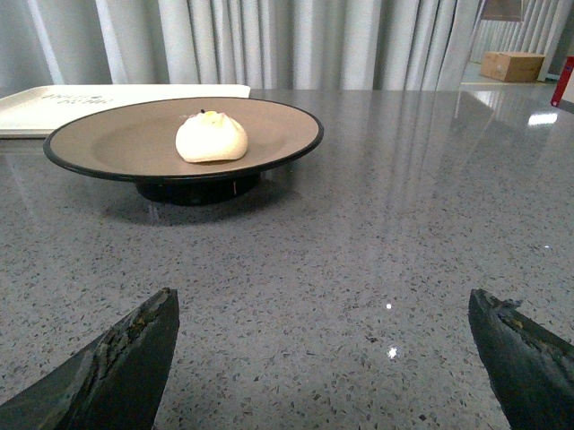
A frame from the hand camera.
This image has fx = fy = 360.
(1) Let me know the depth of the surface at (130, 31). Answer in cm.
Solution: 65.8 cm
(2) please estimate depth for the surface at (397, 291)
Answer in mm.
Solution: 199 mm
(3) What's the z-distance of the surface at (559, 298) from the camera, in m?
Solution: 0.194 m
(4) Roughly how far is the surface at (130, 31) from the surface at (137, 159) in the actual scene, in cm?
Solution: 47.5 cm
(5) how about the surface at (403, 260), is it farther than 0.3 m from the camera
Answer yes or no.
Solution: no
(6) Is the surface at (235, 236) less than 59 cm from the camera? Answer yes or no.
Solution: yes
